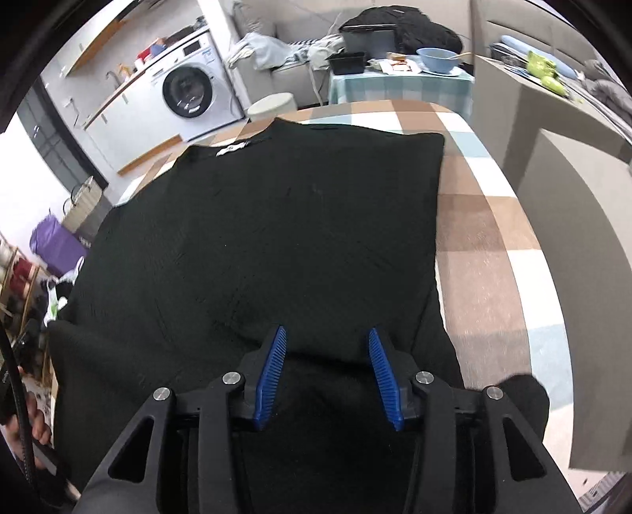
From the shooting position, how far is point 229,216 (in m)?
0.227

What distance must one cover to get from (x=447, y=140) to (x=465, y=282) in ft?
0.652

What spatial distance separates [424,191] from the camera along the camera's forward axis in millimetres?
186

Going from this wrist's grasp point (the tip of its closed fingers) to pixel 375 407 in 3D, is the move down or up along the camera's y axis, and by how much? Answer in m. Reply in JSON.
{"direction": "down", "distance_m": 0.037}

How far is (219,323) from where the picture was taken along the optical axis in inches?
6.49

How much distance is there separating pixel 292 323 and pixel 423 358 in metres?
0.081

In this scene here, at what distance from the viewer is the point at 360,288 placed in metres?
0.154

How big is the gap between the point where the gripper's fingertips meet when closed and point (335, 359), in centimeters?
1.4

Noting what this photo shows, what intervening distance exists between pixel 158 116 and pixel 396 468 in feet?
9.017

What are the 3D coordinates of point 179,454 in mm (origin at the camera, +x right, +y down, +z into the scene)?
(-46, 56, 49)

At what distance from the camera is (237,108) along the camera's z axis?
1.583m

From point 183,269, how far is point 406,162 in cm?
23.9

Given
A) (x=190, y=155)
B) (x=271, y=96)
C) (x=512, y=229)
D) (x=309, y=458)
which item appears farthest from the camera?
(x=271, y=96)

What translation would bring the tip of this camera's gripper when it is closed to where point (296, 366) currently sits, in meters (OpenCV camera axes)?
(-0.018, 0.017, 0.003)

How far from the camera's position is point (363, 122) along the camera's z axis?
0.290 m

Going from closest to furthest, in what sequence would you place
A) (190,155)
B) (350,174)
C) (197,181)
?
(350,174) → (197,181) → (190,155)

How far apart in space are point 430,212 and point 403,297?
0.077 metres

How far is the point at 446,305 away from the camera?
14.7 centimetres

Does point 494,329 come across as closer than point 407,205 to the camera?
Yes

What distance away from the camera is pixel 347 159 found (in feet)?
0.756

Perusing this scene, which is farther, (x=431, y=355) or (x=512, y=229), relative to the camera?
(x=512, y=229)

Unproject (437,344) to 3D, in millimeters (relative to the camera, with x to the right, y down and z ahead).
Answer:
(62, 40, 121)

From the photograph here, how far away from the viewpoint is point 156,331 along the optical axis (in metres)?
0.174

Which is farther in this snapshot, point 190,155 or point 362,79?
point 362,79

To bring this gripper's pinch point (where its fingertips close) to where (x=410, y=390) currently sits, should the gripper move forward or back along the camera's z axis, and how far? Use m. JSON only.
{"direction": "back", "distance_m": 0.060}

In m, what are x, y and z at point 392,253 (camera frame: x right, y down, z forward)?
(0.046, -0.014, 0.163)

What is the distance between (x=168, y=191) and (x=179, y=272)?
7.09 inches
